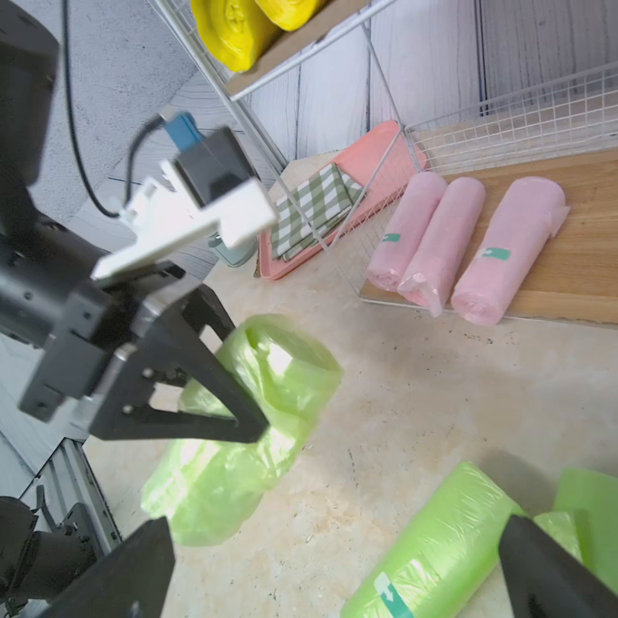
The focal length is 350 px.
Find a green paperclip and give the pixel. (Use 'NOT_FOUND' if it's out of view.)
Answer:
NOT_FOUND
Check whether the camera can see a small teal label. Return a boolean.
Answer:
True
